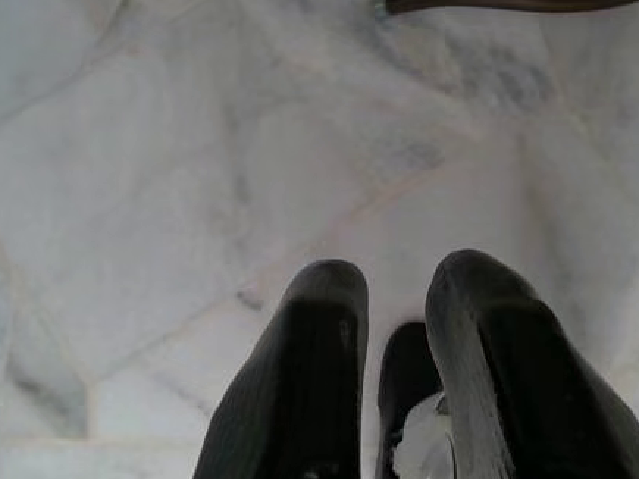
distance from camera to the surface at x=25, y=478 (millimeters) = 680
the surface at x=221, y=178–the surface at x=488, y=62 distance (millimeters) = 349
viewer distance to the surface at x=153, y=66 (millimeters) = 735
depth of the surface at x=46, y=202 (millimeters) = 720
